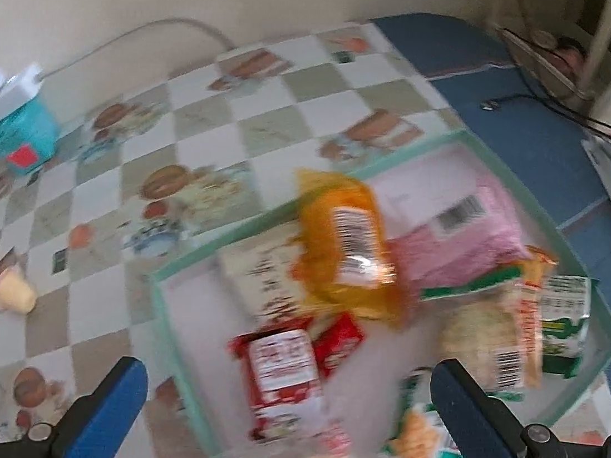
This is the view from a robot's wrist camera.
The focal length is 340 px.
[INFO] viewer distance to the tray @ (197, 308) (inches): 9.6
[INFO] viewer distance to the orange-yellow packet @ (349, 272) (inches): 7.4
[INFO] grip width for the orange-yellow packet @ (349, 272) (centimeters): 5.2
